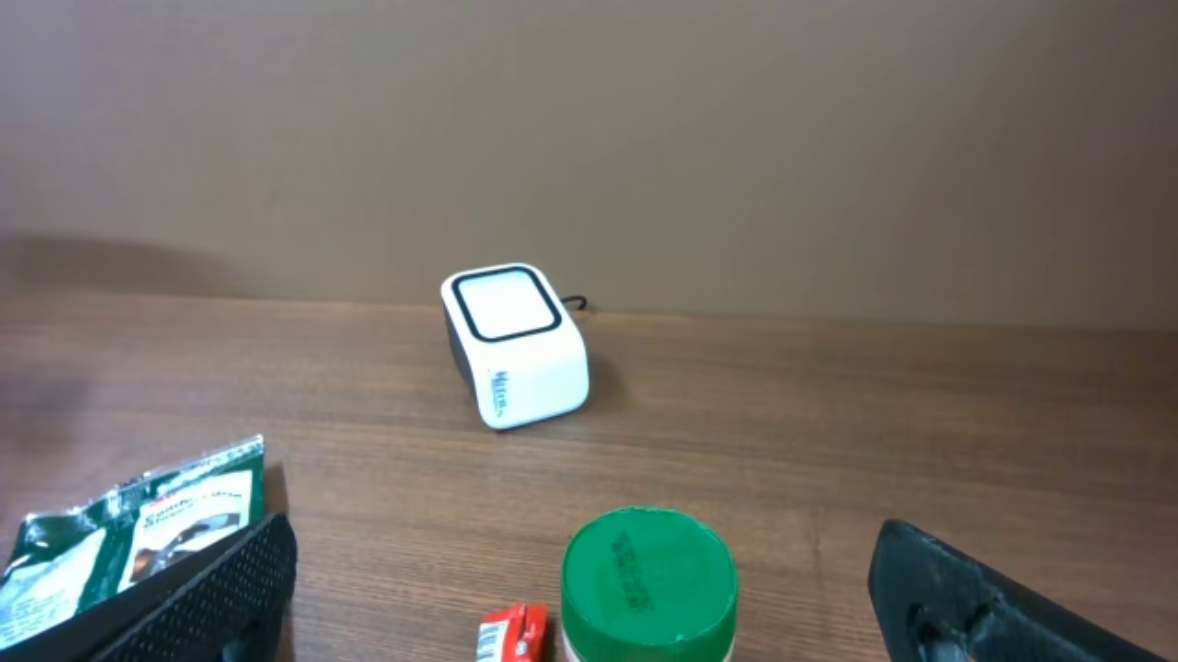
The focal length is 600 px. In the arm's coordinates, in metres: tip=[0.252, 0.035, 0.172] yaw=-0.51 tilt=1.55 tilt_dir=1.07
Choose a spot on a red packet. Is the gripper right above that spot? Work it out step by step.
Red packet: at (512, 626)
Where the gripper would land: below the image
Offset right in the image ≈ -0.039 m
Offset up in the image ≈ 0.125 m
Image right, in the arm's axes = (cos(yaw), sin(yaw)) = (cos(-0.51), sin(-0.51)) = (0.873, -0.488)
Image up, in the arm's axes = (-sin(yaw), cos(yaw)) = (0.488, 0.873)
Move = offset right * image right + offset up * image up = -0.039 * (0.873, -0.488) + 0.125 * (0.488, 0.873) = (0.027, 0.128) m
New position = tip + move = (0.252, 0.035) + (0.027, 0.128) = (0.279, 0.163) m
Distance to move = sqrt(0.027^2 + 0.128^2) = 0.131 m
Lined up (within 0.02 m)? 0.131 >= 0.02, so no
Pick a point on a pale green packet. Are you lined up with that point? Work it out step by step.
Pale green packet: at (92, 548)
Where the gripper would land: below the image
Offset right in the image ≈ -0.278 m
Offset up in the image ≈ 0.170 m
Image right, in the arm's axes = (cos(yaw), sin(yaw)) = (cos(-0.51), sin(-0.51)) = (0.873, -0.488)
Image up, in the arm's axes = (-sin(yaw), cos(yaw)) = (0.488, 0.873)
Move = offset right * image right + offset up * image up = -0.278 * (0.873, -0.488) + 0.170 * (0.488, 0.873) = (-0.160, 0.284) m
New position = tip + move = (0.252, 0.035) + (-0.160, 0.284) = (0.092, 0.319) m
Distance to move = sqrt((-0.160)^2 + 0.284^2) = 0.326 m
Lined up (within 0.02 m)? 0.326 >= 0.02, so no
